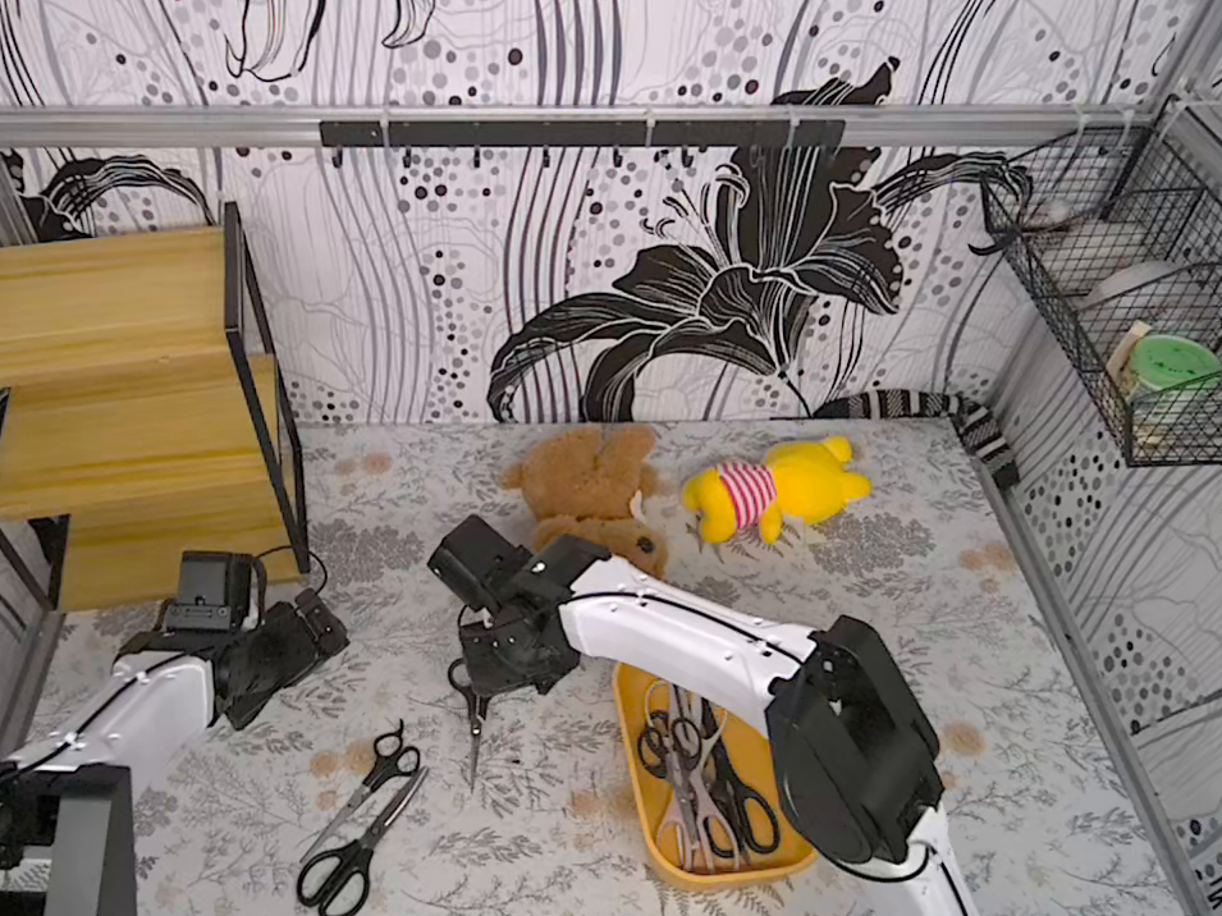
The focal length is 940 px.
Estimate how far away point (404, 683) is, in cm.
99.8
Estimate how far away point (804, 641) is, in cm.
57.9
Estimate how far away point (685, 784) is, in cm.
89.3
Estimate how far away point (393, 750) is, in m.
0.951
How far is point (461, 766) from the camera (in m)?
0.939
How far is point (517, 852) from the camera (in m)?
0.883
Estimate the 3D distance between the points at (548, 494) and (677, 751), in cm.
32.3
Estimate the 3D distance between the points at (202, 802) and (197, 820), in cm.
1.8
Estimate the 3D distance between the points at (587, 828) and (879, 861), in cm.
37.2
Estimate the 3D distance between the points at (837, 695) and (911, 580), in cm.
53.7
